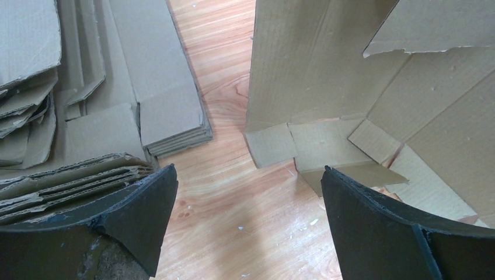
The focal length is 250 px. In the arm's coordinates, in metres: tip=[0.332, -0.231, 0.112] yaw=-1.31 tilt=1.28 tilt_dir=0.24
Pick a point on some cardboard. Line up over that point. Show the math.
Cardboard: pixel (30, 53)
Spot straight below the gripper: (241, 199)
Offset right in the picture ≈ -0.170 m
Offset up in the picture ≈ 0.095 m
Picture right, in the arm's axes = (cos(yaw), sin(yaw)) = (cos(-1.31), sin(-1.31)) = (0.258, -0.966)
Picture up, in the arm's axes = (-sin(yaw), cos(yaw)) = (0.966, 0.258)
Move = offset right × picture right + offset up × picture up = -0.170 × (0.258, -0.966) + 0.095 × (0.966, 0.258) = (0.048, 0.189) m
Goal = tip + move = (0.332, -0.231) + (0.048, 0.189) = (0.380, -0.042) m
Distance to move = √(0.048² + 0.189²) = 0.195 m
Lined up already (within 0.02 m)? 0.195 ≥ 0.02, so no
